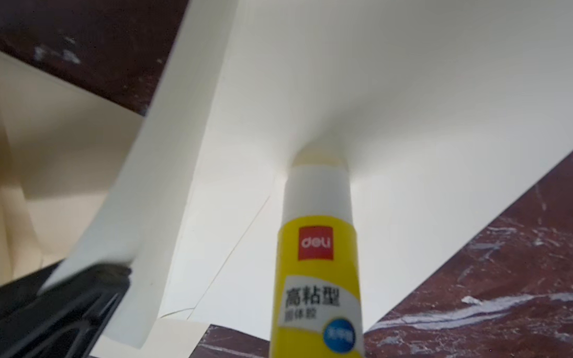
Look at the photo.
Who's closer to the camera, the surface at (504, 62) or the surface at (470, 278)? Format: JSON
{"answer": "surface at (504, 62)"}
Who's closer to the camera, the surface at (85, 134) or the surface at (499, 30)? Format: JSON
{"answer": "surface at (499, 30)"}
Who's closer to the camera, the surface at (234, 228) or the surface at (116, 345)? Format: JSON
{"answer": "surface at (234, 228)"}
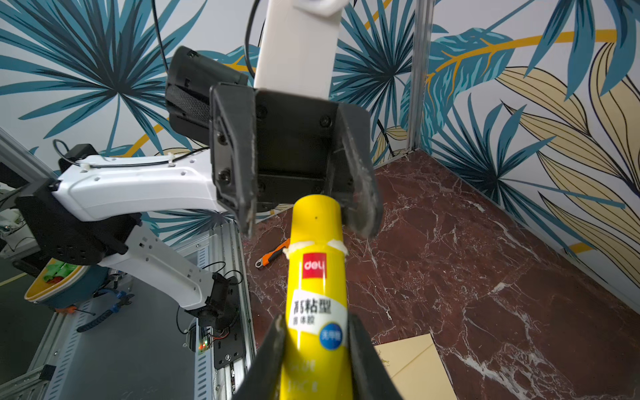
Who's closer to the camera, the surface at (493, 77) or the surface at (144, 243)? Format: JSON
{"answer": "surface at (144, 243)"}
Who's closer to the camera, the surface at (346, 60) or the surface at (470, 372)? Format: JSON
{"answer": "surface at (470, 372)"}
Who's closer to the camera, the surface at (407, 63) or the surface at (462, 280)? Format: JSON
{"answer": "surface at (462, 280)"}
